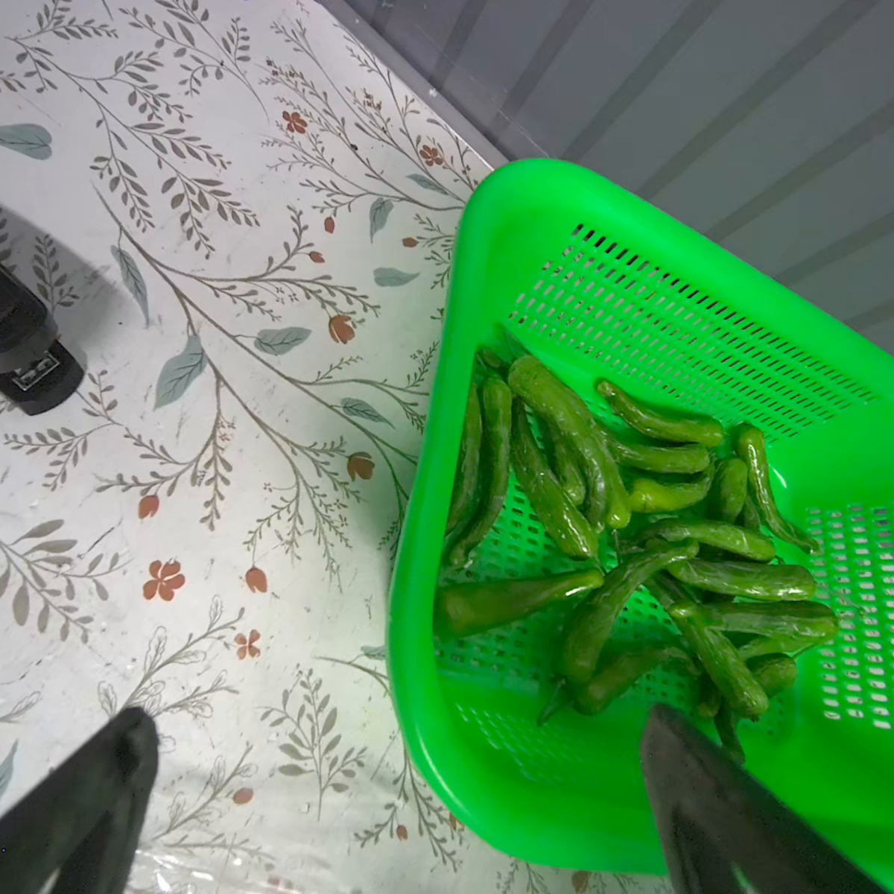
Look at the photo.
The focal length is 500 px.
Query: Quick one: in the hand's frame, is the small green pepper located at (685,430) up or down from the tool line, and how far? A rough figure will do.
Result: The TCP, moving up or down in the tool frame to center on the small green pepper located at (685,430), needs to go 2 inches down.
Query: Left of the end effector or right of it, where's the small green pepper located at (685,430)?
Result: From the hand's current position, the small green pepper located at (685,430) is to the right.
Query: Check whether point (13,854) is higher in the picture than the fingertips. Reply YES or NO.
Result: NO.
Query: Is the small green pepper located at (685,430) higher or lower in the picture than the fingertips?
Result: In the picture, the small green pepper located at (685,430) appears higher than the fingertips.
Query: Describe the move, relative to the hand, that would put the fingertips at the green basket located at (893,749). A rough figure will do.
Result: The hand-frame displacement from the fingertips to the green basket located at (893,749) is 12 inches right, 8 inches down and 5 inches forward.
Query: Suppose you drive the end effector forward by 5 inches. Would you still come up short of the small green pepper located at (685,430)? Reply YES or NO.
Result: YES
